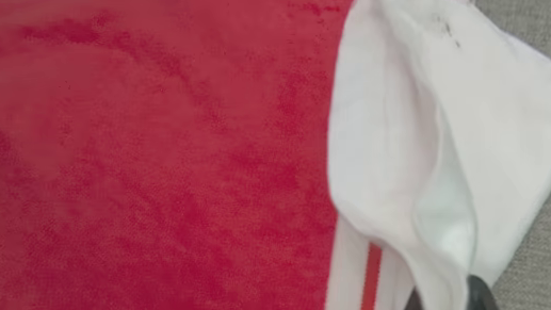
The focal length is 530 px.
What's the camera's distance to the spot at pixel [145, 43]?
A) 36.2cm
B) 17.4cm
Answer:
B)
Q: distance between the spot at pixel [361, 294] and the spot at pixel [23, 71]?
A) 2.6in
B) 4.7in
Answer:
B)
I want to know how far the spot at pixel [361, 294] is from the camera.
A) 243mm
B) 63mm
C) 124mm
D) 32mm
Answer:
C)
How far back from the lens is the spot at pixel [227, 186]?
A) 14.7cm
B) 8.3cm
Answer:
A)
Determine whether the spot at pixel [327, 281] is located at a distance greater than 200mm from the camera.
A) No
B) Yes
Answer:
A)
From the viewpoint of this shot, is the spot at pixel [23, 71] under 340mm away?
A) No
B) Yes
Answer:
B)
